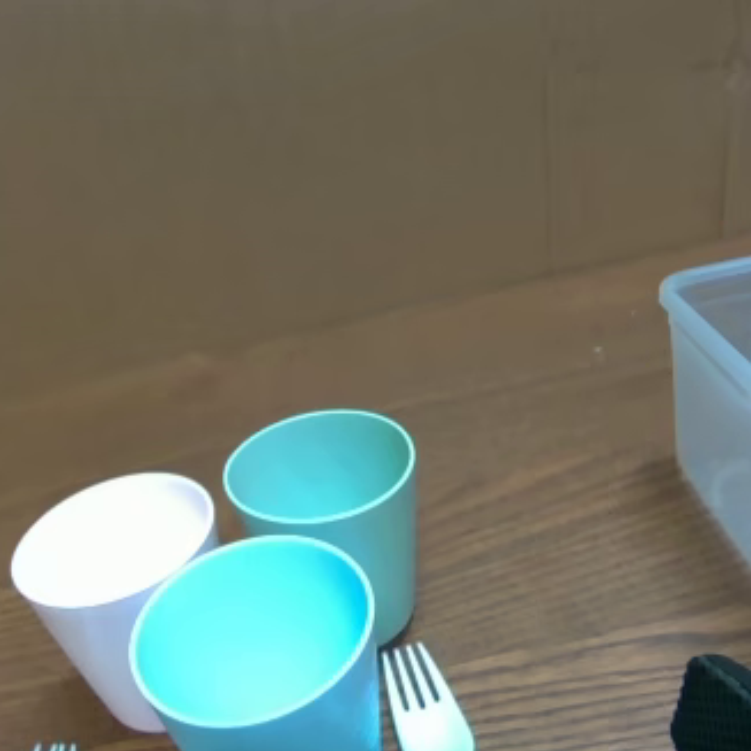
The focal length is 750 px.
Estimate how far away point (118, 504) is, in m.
0.303
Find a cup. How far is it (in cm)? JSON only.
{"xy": [109, 543], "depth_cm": 30.2}
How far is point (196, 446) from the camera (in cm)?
48.7
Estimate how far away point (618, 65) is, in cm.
54.0
